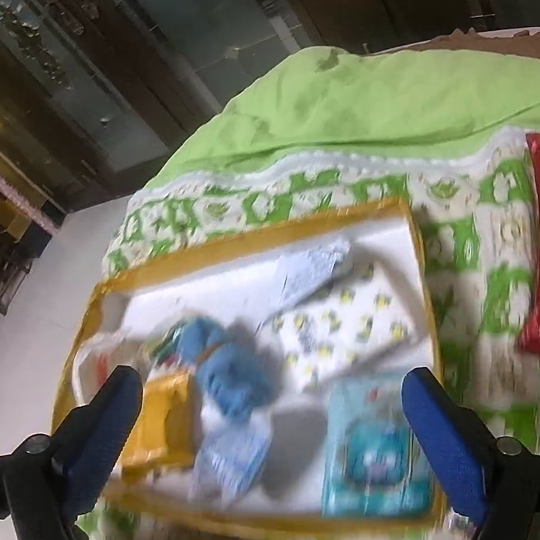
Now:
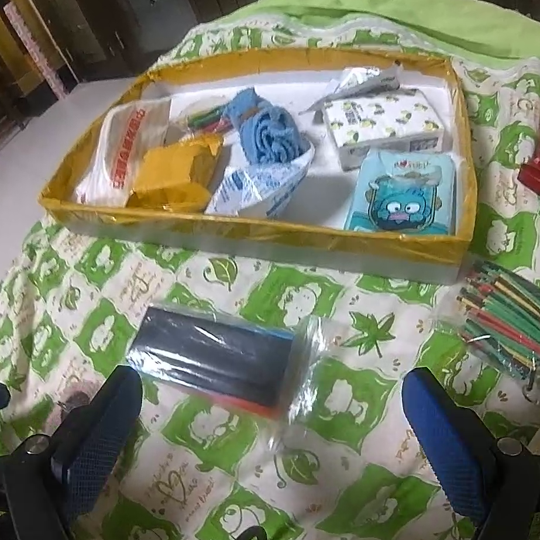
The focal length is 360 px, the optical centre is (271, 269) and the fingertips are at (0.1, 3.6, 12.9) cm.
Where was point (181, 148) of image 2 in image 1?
[151, 402]
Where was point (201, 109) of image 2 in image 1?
[159, 333]
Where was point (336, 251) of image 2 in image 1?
[315, 531]
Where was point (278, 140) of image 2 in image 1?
[236, 395]
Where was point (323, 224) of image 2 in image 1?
[301, 492]
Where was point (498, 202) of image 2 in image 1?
[493, 395]
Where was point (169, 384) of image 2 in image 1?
out of view
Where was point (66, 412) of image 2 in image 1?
out of view
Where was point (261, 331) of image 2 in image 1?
out of view
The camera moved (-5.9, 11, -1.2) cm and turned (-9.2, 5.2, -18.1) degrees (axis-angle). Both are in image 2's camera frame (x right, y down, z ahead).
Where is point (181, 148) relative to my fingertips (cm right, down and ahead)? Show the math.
In image 1: (151, 402)
Lens distortion: too large to triangulate
Depth ≈ 24.4 cm
Right of the camera ≈ -6.5 cm
Down from the camera ≈ -8.8 cm
Offset = (right, down, depth) - fingertips = (-6.5, -8.8, 24.4) - (0.1, 3.6, 12.9) = (-6.6, -12.4, 11.5) cm
Between the fingers? no
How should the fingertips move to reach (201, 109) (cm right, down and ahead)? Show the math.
In image 1: (159, 333)
Lens distortion: too large to triangulate
Depth ≈ 26.8 cm
Right of the camera ≈ -5.7 cm
Down from the camera ≈ -13.0 cm
Offset = (right, down, depth) - fingertips = (-5.7, -13.0, 26.8) - (0.1, 3.6, 12.9) = (-5.8, -16.6, 13.9) cm
Between the fingers? no
